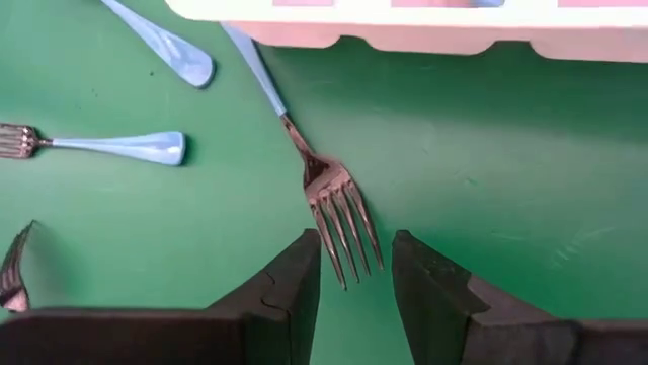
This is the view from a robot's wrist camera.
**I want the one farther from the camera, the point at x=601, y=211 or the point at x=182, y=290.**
The point at x=182, y=290.

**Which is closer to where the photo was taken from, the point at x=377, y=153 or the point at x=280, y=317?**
The point at x=280, y=317.

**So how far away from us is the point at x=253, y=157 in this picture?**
155mm.

